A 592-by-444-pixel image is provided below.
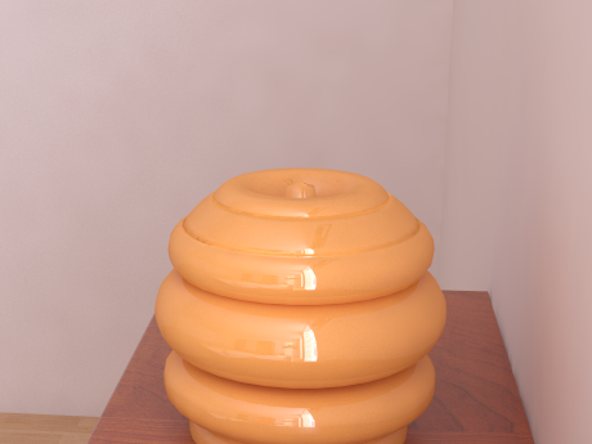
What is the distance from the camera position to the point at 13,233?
2428 millimetres

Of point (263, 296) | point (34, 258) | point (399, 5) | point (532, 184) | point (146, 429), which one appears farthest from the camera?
point (34, 258)

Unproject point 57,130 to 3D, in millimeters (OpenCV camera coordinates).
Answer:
(-498, -191, 2363)

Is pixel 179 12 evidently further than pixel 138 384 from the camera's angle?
Yes

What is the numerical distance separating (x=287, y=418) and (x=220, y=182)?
1.46 meters

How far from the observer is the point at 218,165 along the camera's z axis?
2.36m

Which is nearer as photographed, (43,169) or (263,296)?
(263,296)

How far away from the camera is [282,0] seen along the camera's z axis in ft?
7.45

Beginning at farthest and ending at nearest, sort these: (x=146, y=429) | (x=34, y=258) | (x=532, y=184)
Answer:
1. (x=34, y=258)
2. (x=532, y=184)
3. (x=146, y=429)

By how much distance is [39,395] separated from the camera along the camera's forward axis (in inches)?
99.4

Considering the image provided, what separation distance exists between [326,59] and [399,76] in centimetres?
15

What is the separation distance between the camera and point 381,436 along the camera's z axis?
98 cm

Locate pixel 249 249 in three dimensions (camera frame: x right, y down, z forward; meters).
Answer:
(-0.04, 0.02, 0.94)

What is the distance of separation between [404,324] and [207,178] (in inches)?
57.2

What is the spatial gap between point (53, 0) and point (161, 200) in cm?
46

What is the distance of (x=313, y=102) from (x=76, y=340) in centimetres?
74

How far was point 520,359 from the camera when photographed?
1.18 m

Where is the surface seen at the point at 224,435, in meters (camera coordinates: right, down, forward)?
(-0.06, 0.18, 0.97)

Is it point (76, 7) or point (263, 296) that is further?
point (76, 7)

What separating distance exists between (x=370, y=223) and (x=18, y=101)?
1.55m

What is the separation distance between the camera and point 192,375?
100 cm

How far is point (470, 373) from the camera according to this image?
1.21m

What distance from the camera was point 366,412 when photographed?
96cm
